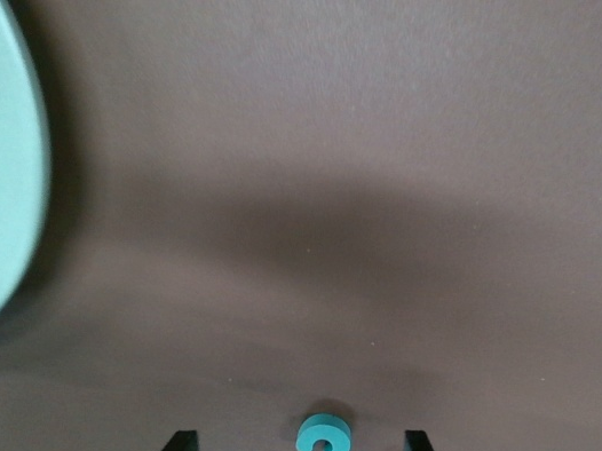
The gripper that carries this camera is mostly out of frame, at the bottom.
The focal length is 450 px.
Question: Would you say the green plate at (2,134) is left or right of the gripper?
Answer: Left.

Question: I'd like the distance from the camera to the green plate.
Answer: 0.158 m.

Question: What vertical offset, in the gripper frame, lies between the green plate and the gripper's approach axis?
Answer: Up: 0.115 m.

